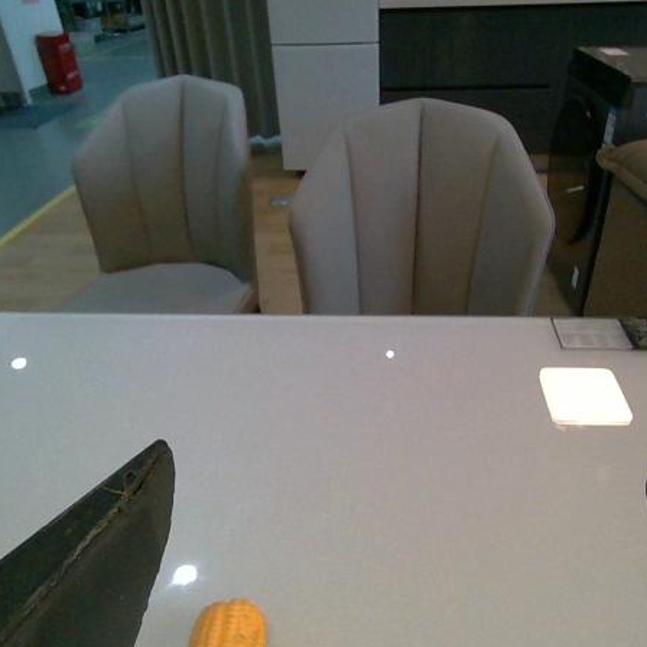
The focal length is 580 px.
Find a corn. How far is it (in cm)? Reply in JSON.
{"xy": [224, 640], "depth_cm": 35.7}
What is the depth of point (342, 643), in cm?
41.8
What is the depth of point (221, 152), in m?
1.296
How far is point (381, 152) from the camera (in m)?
1.022
